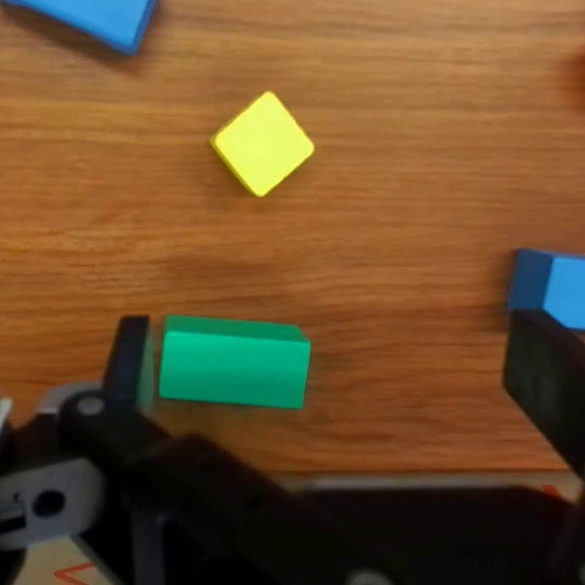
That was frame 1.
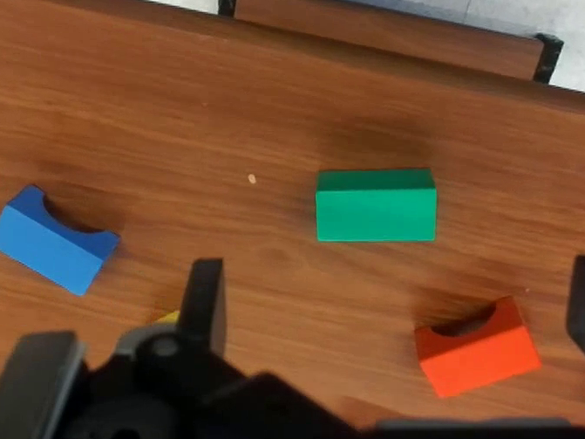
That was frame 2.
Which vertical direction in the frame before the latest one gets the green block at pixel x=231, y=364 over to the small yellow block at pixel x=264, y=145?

up

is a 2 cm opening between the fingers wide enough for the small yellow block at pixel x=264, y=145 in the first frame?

no

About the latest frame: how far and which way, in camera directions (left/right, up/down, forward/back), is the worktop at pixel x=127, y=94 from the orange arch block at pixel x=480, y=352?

left 19.0 cm, up 14.0 cm, forward 0.3 cm

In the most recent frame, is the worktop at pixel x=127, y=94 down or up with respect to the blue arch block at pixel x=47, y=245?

up

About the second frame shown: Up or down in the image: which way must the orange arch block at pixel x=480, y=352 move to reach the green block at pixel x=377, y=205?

up

